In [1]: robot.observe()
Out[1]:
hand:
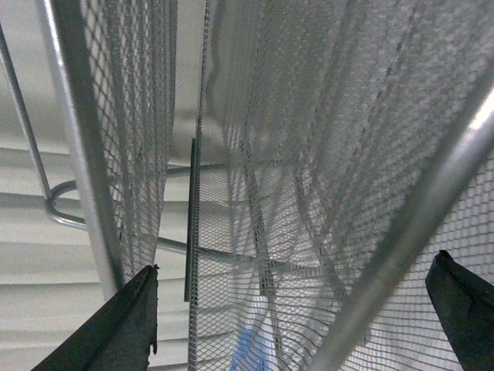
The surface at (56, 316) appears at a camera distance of six hundred eleven millimetres.
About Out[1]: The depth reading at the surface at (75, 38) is sixty-one millimetres.
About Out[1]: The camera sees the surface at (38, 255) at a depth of five hundred twenty-six millimetres.
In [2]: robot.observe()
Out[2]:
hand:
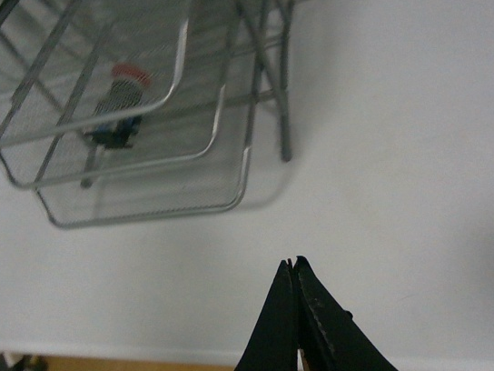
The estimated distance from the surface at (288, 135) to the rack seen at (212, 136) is one hundred twenty-six millimetres.
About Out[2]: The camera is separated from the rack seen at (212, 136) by two hundred eighty-eight millimetres.
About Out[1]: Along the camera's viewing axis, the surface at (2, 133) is three hundred ninety millimetres out.
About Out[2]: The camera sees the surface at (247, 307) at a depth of three hundred twenty-four millimetres.
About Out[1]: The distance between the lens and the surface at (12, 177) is four hundred fifteen millimetres.
